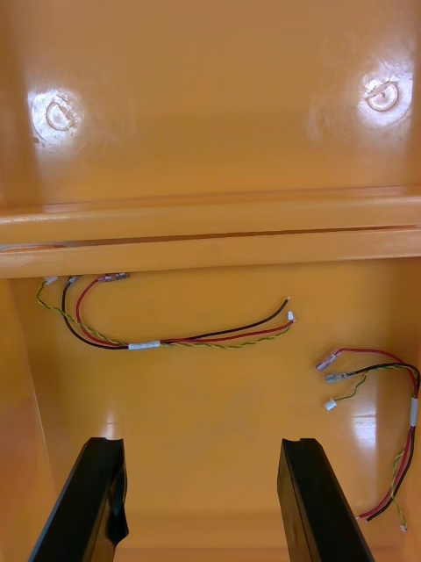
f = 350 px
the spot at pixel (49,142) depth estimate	23 centimetres
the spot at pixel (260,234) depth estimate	18 centimetres
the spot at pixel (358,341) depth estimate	26 centimetres
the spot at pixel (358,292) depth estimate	25 centimetres
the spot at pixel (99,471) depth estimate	9 centimetres
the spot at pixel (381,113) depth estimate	22 centimetres
